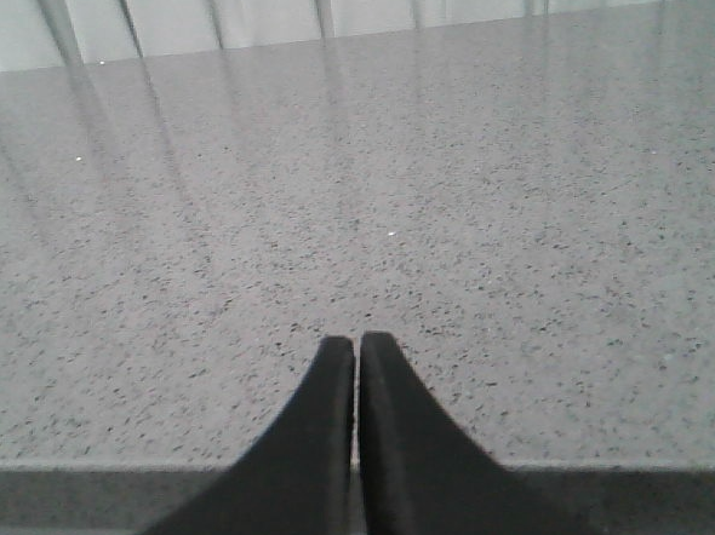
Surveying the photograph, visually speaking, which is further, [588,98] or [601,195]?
[588,98]

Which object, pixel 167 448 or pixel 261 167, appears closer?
pixel 167 448

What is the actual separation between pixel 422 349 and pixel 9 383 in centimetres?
18.3

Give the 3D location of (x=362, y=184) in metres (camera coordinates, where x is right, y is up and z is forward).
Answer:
(0.003, 0.053, 0.382)

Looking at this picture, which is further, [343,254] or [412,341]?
[343,254]

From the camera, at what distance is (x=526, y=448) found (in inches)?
8.04

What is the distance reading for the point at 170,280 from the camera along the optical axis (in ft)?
1.041

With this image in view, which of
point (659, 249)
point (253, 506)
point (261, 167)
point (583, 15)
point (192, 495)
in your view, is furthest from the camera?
point (583, 15)

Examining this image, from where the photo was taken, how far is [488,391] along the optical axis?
22.5cm

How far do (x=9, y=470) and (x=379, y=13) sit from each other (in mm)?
634

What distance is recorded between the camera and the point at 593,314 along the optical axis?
252mm

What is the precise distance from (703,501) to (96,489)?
0.210m

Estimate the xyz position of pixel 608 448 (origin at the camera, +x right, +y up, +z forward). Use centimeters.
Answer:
(8.1, -5.8, 19.9)

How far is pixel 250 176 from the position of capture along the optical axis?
1.371 ft

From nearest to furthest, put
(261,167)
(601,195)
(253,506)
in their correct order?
(253,506)
(601,195)
(261,167)

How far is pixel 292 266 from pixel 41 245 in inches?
6.86

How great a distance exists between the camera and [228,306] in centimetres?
29.1

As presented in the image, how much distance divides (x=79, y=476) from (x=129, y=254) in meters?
0.149

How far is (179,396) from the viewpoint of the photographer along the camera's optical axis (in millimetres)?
246

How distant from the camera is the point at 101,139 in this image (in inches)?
20.72

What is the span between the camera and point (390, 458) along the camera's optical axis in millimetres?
81

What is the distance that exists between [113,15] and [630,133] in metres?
0.635

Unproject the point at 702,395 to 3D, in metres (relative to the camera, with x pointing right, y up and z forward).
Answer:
(0.119, -0.044, 0.212)
